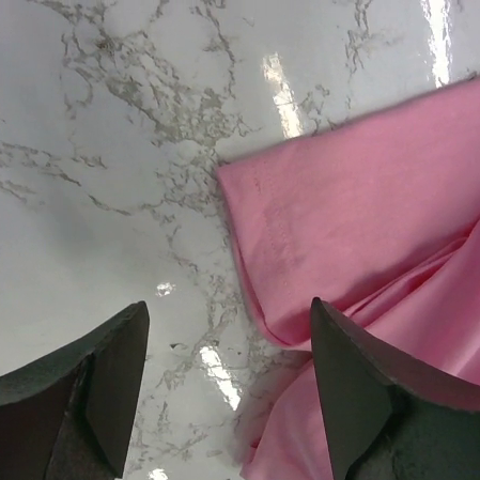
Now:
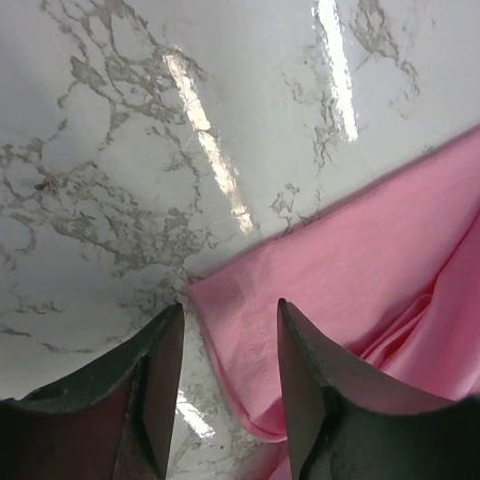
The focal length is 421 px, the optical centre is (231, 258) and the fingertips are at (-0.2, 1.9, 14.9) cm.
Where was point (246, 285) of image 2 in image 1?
[271, 181]
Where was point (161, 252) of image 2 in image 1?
[196, 130]
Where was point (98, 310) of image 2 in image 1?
[137, 174]
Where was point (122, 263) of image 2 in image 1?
[161, 133]
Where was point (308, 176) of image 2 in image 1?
[339, 80]
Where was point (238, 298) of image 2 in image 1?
[263, 192]
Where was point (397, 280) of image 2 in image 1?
[429, 213]
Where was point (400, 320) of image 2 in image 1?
[432, 258]
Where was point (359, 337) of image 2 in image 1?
[386, 267]
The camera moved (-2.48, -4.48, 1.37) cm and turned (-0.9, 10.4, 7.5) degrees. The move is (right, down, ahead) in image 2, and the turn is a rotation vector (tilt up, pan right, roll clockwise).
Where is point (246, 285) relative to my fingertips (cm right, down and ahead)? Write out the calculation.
In image 1: (271, 181)
Lens distortion: small
Corrected for the turn = (271, 181) rotated by (0.9, -10.4, -7.5) degrees = (184, 174)
Shift in y = 174 - 285 = -111 px
Pixels from centre = 174 - 258 = -84 px
Depth = (focal length * move down - pixels from centre * move ahead) / shift = (421 * (-4.48) - (-84) * 1.37) / (-111) = (-1886.08 - (-115.08)) / (-111) = -1771 / (-111) = 16.0 cm
Right of the camera = (x - centre x) * depth / focal length = (246 - 231) * 16.0 / 421 = 0.6 cm
Down from the camera = (y - centre y) * depth / focal length = (285 - 258) * 16.0 / 421 = 1.0 cm
From the fingertips = (right, down, depth) - fingertips = (0.6, 1.0, 16.0) - (-0.2, 1.9, 14.9) = (0.8, -0.9, 1.1) cm
Would closing now pinch that exact spot? maybe
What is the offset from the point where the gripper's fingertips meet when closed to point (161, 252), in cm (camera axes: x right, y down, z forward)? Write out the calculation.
In image 1: (196, 130)
Lens distortion: small
Corrected for the turn = (196, 130) rotated by (0.9, -10.4, -7.5) degrees = (99, 129)
Shift in y = 129 - 252 = -123 px
Pixels from centre = 129 - 258 = -129 px
Depth = (focal length * move down - pixels from centre * move ahead) / shift = (421 * (-4.48) - (-129) * 1.37) / (-123) = (-1886.08 - (-176.73)) / (-123) = -1709.35 / (-123) = 13.9 cm
Right of the camera = (x - centre x) * depth / focal length = (161 - 231) * 13.9 / 421 = -2.3 cm
Down from the camera = (y - centre y) * depth / focal length = (252 - 258) * 13.9 / 421 = -0.2 cm
From the fingertips = (right, down, depth) - fingertips = (-2.3, -0.2, 13.9) - (-0.2, 1.9, 14.9) = (-2.1, -2.1, -1.0) cm
Would closing now pinch that exact spot? no
